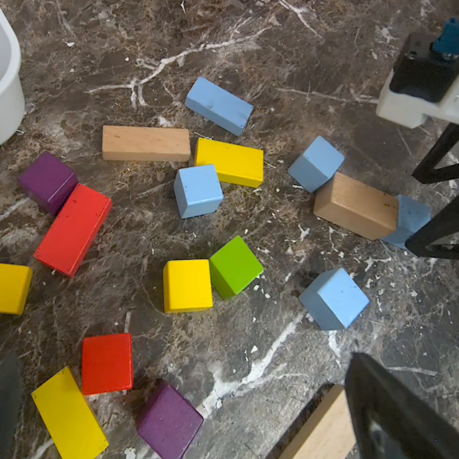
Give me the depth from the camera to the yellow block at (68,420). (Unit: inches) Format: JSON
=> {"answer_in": 7.7}
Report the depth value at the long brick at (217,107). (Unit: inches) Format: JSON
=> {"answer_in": 12.0}
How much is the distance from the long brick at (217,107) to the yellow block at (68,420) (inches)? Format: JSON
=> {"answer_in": 9.9}
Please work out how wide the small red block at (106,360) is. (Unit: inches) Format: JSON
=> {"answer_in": 1.2}
